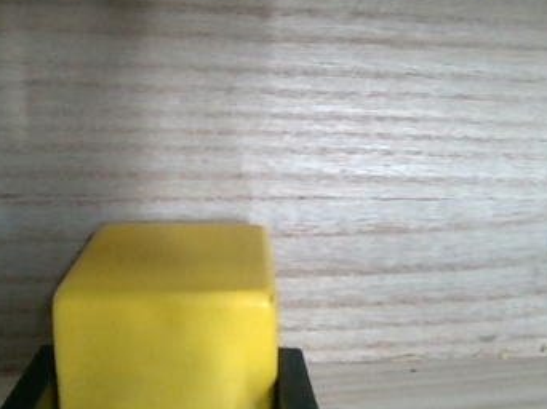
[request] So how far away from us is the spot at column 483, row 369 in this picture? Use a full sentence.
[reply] The z-distance from the camera to the spot at column 483, row 369 is 20.8 cm.
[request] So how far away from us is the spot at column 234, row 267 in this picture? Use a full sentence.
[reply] The z-distance from the camera to the spot at column 234, row 267 is 15.4 cm.
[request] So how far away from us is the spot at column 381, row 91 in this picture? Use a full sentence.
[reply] The z-distance from the camera to the spot at column 381, row 91 is 18.6 cm.
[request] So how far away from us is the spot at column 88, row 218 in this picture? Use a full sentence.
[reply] The z-distance from the camera to the spot at column 88, row 218 is 18.0 cm.
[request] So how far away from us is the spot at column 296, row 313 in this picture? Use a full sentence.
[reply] The z-distance from the camera to the spot at column 296, row 313 is 19.9 cm.
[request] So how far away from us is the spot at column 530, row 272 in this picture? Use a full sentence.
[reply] The z-distance from the camera to the spot at column 530, row 272 is 20.9 cm.
